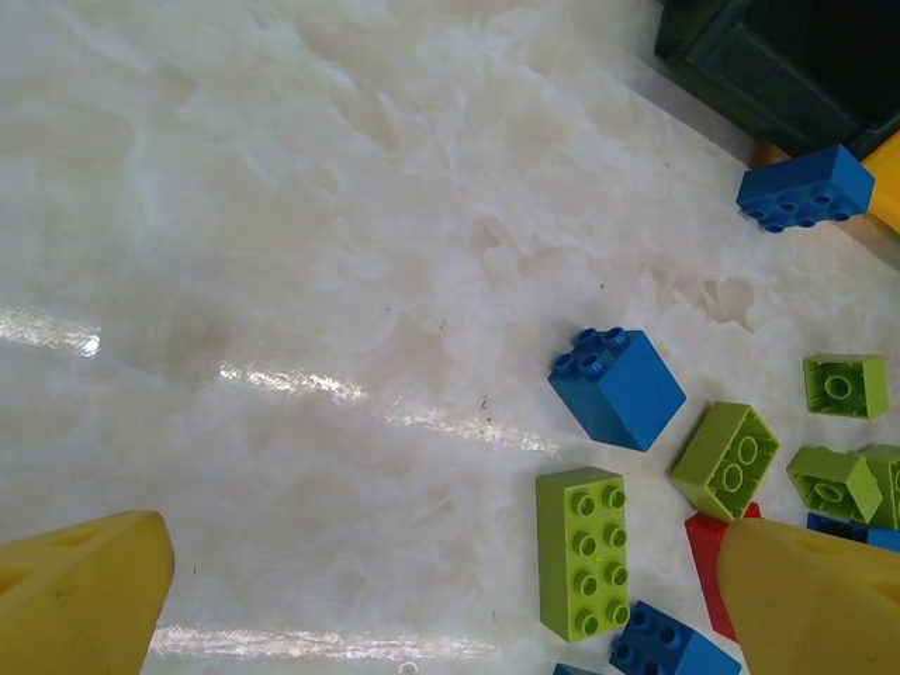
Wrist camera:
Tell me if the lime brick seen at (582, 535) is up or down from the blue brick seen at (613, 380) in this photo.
down
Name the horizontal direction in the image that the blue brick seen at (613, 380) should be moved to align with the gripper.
left
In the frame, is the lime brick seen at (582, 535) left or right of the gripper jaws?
right
